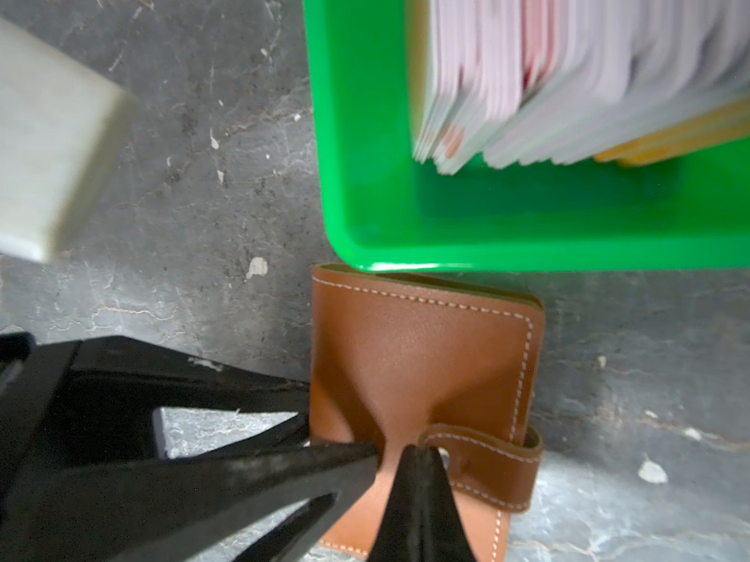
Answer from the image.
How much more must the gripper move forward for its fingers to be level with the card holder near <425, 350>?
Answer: 17 millimeters
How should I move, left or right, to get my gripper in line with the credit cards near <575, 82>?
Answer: right
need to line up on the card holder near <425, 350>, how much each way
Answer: right 2 millimeters, up 26 millimeters
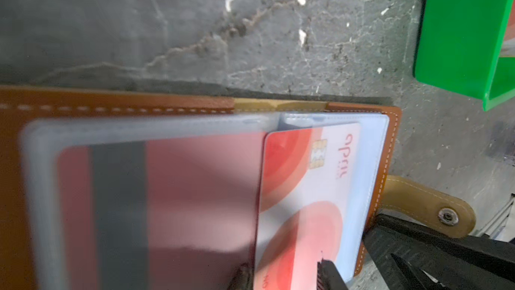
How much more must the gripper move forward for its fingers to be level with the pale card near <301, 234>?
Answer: 18 millimeters
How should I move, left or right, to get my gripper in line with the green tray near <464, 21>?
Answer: right
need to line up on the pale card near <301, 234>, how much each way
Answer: right 8 millimeters, up 3 millimeters
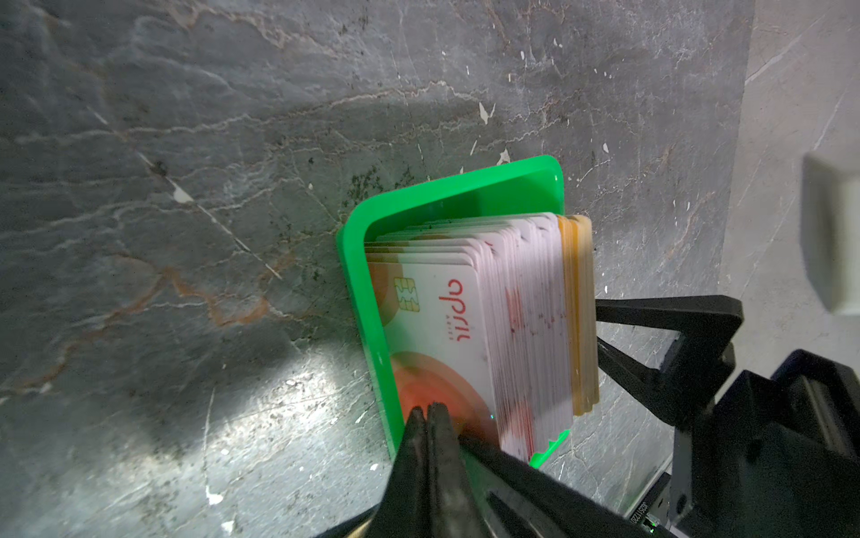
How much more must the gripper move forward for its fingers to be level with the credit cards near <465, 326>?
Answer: 10 millimeters
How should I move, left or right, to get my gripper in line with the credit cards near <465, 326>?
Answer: right
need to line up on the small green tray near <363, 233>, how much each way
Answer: left 16 millimeters, up 57 millimeters
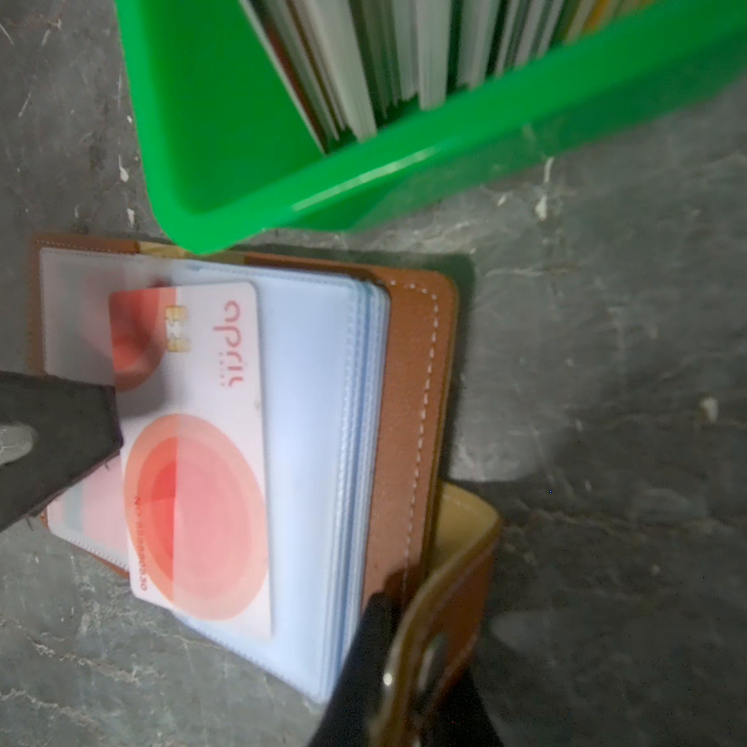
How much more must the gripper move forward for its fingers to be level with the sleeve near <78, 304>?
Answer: 67 millimeters
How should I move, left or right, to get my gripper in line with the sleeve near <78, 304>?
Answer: left
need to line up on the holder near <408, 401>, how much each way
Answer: right 1 millimeter, up 44 millimeters
